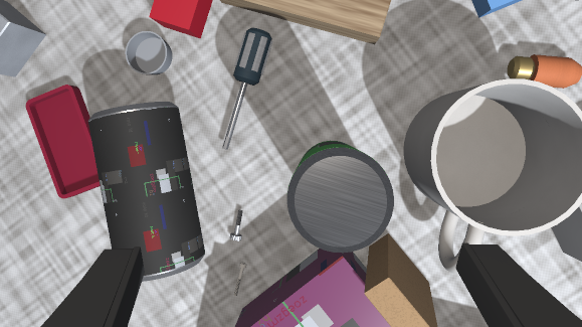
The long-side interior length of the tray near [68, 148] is 3 in.
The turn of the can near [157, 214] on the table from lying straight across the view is 80°.
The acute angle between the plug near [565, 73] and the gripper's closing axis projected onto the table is 7°.
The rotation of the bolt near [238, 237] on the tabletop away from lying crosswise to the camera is 79°.
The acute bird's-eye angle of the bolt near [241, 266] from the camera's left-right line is 76°.
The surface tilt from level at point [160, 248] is 24°.
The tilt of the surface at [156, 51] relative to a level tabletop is 0°.
